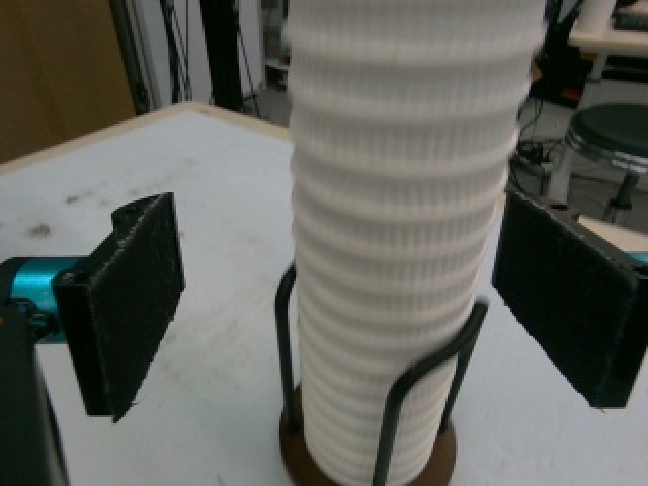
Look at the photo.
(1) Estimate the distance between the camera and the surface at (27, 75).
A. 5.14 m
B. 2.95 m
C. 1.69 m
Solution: C. 1.69 m
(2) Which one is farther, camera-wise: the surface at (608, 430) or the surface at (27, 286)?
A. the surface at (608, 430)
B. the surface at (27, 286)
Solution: A. the surface at (608, 430)
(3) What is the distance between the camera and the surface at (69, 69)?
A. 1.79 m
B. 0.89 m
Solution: A. 1.79 m
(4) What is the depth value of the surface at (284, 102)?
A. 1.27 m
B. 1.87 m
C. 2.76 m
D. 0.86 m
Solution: C. 2.76 m
